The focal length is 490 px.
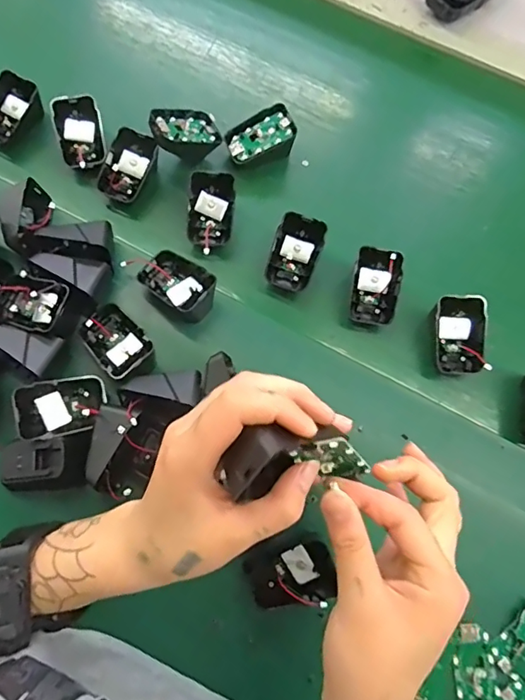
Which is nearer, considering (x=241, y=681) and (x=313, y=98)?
(x=241, y=681)

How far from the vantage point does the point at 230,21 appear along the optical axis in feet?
1.913

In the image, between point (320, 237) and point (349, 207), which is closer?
point (320, 237)

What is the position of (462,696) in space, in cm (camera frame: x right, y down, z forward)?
(15.0, 26.0, 38.6)

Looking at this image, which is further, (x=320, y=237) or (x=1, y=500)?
(x=320, y=237)

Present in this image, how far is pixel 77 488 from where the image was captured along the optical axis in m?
0.412

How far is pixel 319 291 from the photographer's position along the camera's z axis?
0.485 meters

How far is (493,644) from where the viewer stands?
398 millimetres

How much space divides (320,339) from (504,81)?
391mm

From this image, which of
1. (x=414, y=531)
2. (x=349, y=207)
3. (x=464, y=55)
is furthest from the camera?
(x=464, y=55)

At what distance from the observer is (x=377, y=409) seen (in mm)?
445

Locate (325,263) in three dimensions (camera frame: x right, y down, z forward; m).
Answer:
(0.064, -0.088, 0.498)

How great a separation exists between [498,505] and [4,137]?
0.579 metres

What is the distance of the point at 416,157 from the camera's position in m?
0.538

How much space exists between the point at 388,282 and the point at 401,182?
0.141 metres

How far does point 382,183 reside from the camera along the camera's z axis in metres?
0.530

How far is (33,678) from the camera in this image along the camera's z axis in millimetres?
249

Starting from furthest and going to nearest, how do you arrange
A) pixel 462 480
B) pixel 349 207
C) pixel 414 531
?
pixel 349 207 → pixel 462 480 → pixel 414 531

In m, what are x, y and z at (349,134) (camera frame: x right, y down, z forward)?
(0.096, -0.237, 0.538)

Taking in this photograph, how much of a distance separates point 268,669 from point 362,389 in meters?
0.233

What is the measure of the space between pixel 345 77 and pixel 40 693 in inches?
24.09

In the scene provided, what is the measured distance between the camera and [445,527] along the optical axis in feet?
0.915

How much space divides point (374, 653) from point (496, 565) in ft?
0.742
